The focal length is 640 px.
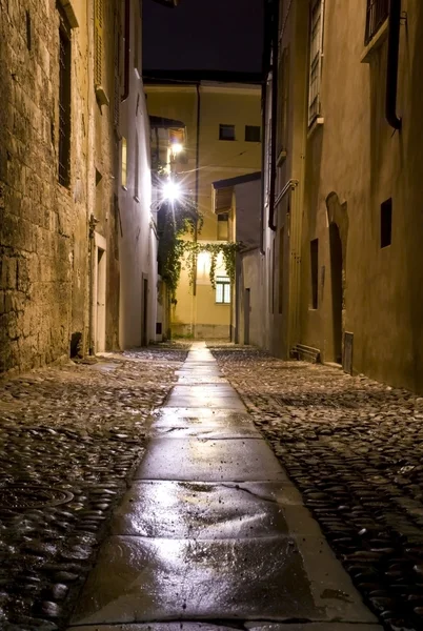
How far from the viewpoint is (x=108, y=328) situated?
38.0 ft

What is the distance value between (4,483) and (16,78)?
14.4 feet

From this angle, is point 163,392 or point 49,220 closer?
point 163,392

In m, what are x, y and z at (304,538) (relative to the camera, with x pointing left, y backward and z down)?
(-0.30, -2.03, 0.71)

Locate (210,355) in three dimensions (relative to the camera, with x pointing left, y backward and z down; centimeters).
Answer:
(1, -1304, 83)

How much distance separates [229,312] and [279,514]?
89.9 ft

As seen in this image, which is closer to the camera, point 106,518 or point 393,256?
point 106,518

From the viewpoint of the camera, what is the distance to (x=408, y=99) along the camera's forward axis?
5.85 meters

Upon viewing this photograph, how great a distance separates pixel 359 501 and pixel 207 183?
31.9 metres

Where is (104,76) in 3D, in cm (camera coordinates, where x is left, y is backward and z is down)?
(182, -1091, -408)

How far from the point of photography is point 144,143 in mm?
18062

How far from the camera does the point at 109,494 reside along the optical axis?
2.53 metres

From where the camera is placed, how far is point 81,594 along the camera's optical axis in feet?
5.28

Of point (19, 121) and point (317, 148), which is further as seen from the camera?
point (317, 148)

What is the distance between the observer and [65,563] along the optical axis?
71.4 inches

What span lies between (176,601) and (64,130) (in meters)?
7.67

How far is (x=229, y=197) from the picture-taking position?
2662 centimetres

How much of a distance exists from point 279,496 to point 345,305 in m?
5.90

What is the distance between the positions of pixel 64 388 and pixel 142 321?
38.1ft

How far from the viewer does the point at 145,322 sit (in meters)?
18.0

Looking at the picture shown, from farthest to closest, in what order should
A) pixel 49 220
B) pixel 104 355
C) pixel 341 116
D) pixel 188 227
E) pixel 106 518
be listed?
1. pixel 188 227
2. pixel 104 355
3. pixel 341 116
4. pixel 49 220
5. pixel 106 518

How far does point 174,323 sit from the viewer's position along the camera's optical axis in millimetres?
30469

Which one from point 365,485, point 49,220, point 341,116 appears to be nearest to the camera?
point 365,485
